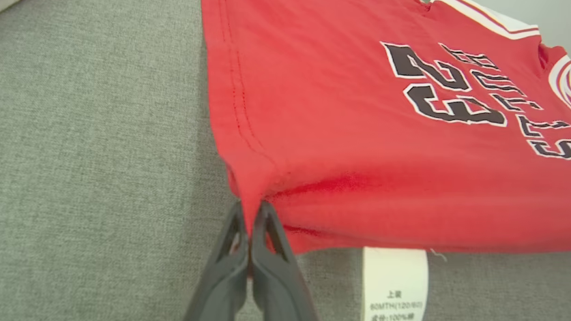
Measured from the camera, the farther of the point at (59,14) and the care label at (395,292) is the point at (59,14).
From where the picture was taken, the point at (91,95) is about 0.152 metres away.
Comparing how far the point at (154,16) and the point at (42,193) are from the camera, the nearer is the point at (42,193).
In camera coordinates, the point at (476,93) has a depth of 0.281 metres.
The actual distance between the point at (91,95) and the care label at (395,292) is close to 0.158 metres.
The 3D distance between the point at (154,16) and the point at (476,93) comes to 0.246 metres.
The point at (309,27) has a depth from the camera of 0.244 metres.
